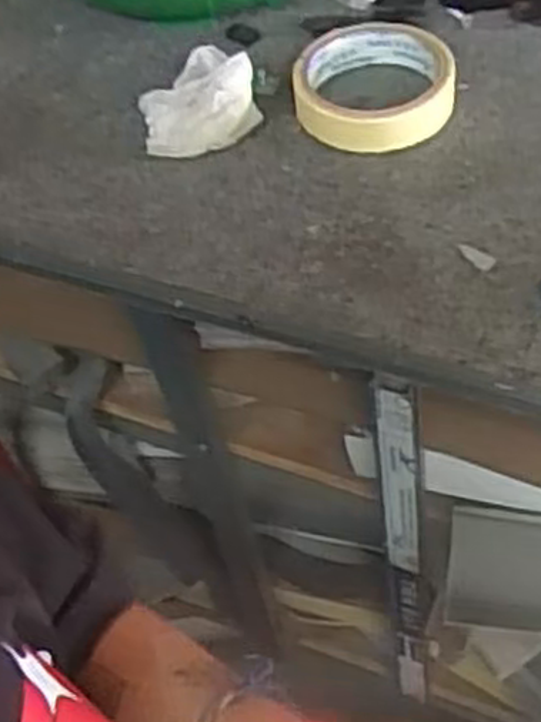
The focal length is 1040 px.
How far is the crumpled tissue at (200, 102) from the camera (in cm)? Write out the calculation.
Endpoints: (139, 111), (261, 111)
Physical span: about 6.9 cm
Apparent span = 261 - 139 = 122 px
Distance = focal length * physical span / apparent span = 1040 * 6.9 / 122 = 58.8 cm
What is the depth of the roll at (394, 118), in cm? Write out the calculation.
Endpoints: (291, 88), (456, 88)
Physical span: about 9.6 cm
Apparent span = 456 - 291 = 165 px
Distance = focal length * physical span / apparent span = 1040 * 9.6 / 165 = 60.5 cm
